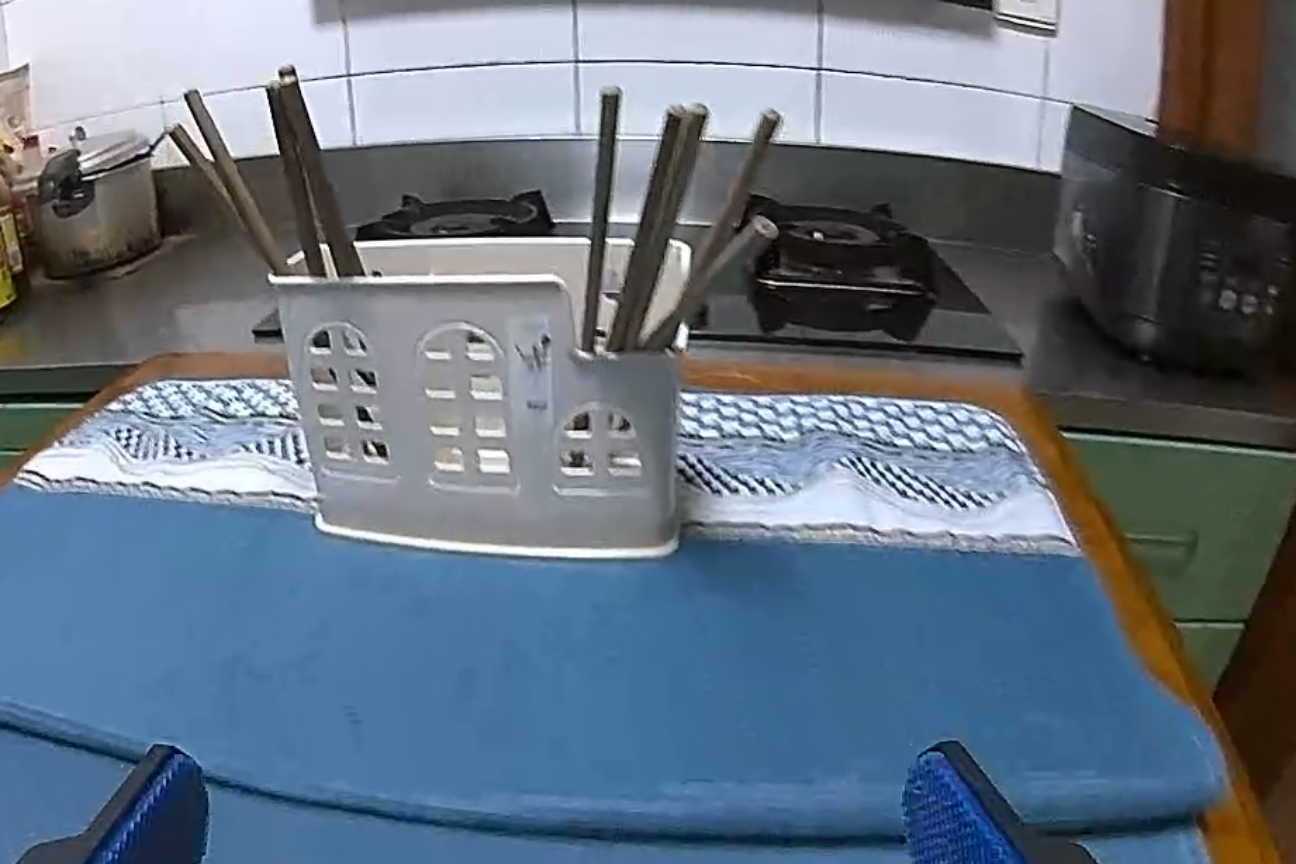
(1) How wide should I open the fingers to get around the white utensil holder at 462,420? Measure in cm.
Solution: Around 18.7cm, I'd say.
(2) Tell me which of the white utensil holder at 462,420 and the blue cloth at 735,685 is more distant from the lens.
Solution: Farther: the white utensil holder
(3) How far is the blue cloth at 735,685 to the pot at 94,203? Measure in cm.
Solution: Roughly 111.6cm.
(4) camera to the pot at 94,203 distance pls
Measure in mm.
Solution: The pot at 94,203 sits about 1042mm away.
